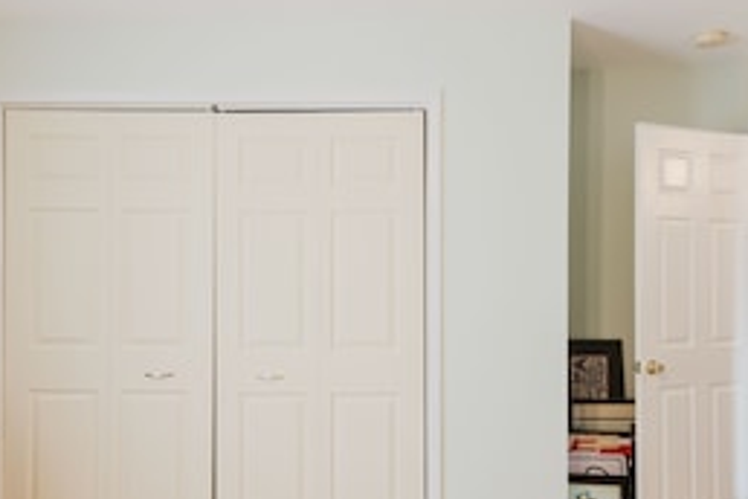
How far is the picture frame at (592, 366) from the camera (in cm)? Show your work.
Edges: (596, 338), (596, 403)
True span: about 32.0 cm
Apparent span = 403 - 338 = 65 px
Focal length: about 770 px
Distance from the camera = focal length * true span / apparent span = 770 * 32.0 / 65 = 379.1 cm
